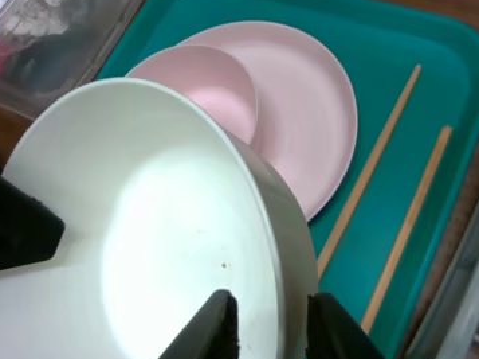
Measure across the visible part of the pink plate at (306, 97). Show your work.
Physical span ≈ 7.5 cm
Edge pixels: (258, 122), (340, 64)
Span in the image = √((340 − 258)² + (122 − 64)²) = 100 px
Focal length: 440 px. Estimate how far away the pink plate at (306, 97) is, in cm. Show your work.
Distance = focal length × physical span / span in the image = 440 × 7.5 / 100 = 33.0 cm
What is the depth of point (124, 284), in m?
0.166
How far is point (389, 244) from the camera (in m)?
0.279
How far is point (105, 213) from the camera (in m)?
0.168
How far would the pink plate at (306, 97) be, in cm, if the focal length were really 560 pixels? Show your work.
Distance = focal length × physical span / span in the image = 560 × 7.5 / 100 = 42.0 cm
